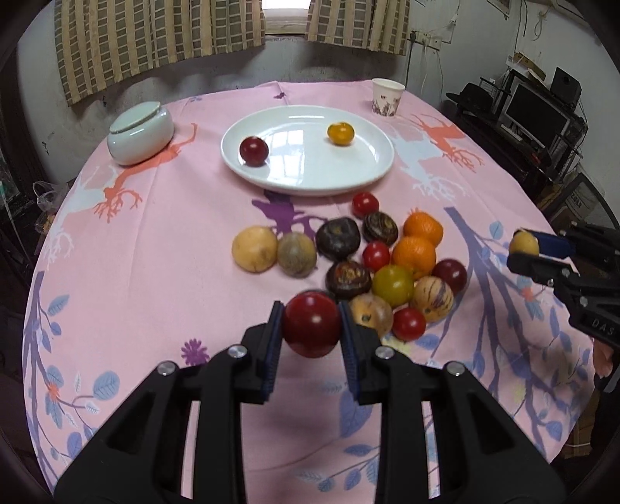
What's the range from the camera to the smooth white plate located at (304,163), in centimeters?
33 centimeters
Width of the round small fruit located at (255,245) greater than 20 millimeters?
yes
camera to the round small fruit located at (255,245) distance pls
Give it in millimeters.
212 millimeters
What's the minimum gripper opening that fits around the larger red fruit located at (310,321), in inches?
1 inch
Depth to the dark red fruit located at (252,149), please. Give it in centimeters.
29 centimeters
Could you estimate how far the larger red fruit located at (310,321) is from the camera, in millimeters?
100 millimeters
